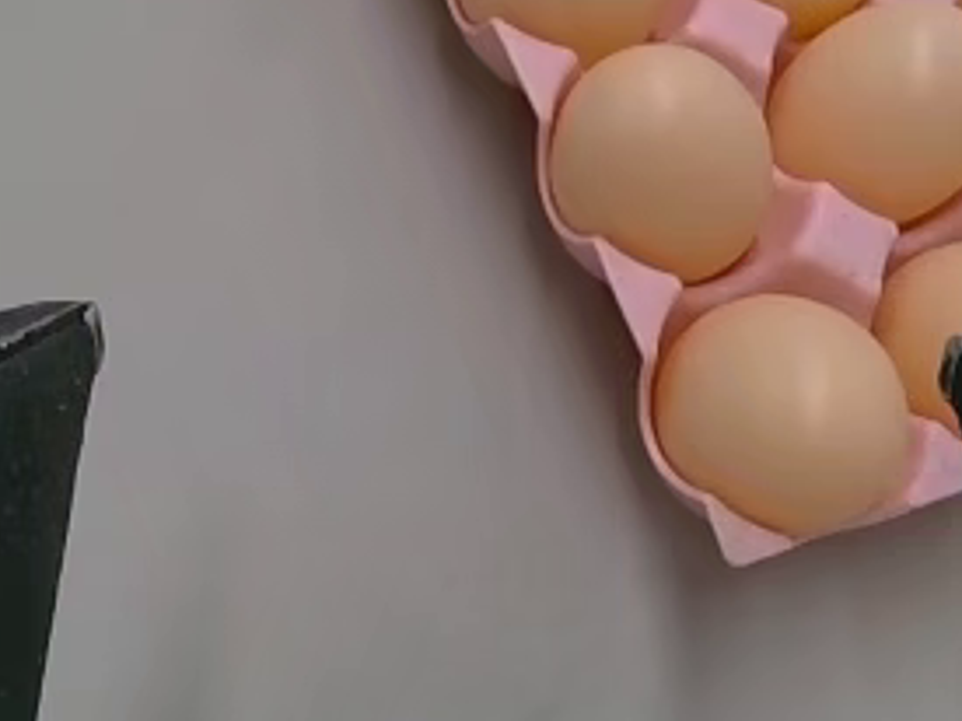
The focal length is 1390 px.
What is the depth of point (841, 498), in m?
0.214
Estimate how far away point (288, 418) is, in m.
0.235
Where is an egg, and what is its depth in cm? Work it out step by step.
Position in the image: (778, 407)
Edges: (671, 343), (899, 479)
Span in the image = √((899 − 671)² + (479 − 343)²) = 265 px
Actual span ≈ 4.2 cm
Distance from the camera = focal length × actual span / span in the image = 1390 × 4.2 / 265 = 22.0 cm
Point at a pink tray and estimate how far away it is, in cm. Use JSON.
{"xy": [823, 250], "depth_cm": 24.0}
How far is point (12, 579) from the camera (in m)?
0.084
